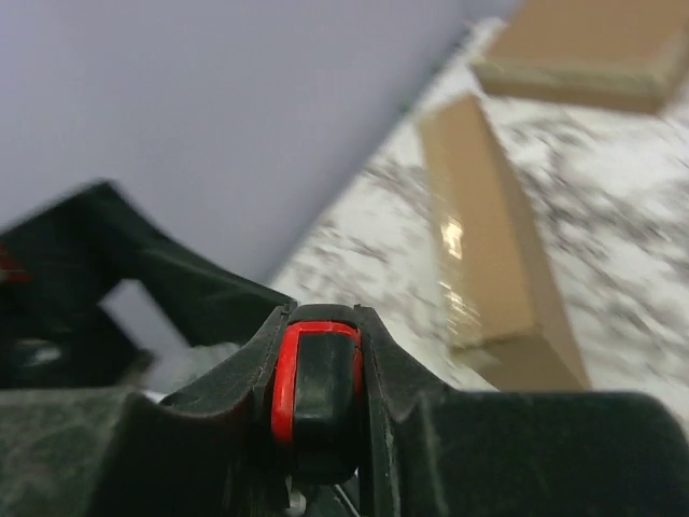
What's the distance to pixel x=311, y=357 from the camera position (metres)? 0.096 metres
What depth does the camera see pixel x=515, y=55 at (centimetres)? 58.1 centimetres
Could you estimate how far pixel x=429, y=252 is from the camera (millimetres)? 578 millimetres
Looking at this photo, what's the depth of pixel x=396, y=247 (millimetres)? 617 millimetres
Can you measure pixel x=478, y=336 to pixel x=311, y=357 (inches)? 8.1 inches
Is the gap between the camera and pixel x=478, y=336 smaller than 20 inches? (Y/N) Y
